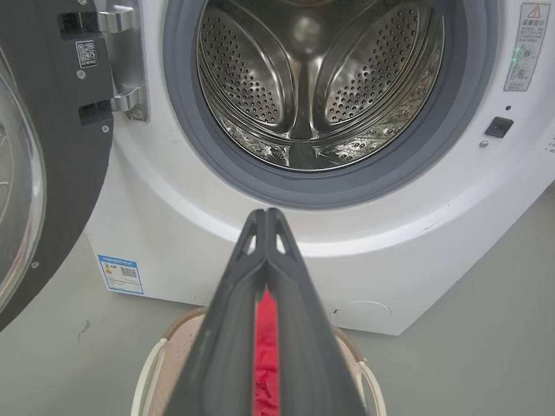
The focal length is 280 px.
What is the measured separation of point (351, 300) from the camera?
52.4 centimetres

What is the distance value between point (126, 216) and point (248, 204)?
18.0 cm

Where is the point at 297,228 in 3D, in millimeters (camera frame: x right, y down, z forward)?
(29, 31, 436)

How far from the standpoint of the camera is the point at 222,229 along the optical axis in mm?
434

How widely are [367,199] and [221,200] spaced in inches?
8.08

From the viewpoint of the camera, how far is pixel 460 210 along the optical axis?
0.37 m

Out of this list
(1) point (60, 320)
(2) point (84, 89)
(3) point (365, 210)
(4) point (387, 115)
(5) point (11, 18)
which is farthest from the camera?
(4) point (387, 115)

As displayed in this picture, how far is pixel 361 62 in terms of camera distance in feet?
2.09

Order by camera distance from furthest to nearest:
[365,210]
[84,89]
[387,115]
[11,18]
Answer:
[387,115] > [365,210] > [84,89] > [11,18]

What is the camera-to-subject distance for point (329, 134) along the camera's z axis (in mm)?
718

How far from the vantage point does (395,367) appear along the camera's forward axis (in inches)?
23.02

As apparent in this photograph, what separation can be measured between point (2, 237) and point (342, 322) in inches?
21.37

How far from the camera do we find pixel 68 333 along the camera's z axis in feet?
1.66

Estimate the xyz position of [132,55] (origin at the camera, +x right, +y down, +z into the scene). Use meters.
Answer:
(-0.150, -0.159, 0.285)

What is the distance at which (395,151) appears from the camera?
0.39m

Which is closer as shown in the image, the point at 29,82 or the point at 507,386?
the point at 29,82

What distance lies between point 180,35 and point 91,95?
0.340 ft

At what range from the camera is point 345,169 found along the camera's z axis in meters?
0.44

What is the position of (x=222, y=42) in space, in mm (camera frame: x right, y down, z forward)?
(-124, -372, 624)

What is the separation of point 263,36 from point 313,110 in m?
0.20

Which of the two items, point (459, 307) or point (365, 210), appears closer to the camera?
point (365, 210)

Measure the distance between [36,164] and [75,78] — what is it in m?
0.11

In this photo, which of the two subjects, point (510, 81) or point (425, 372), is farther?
point (425, 372)
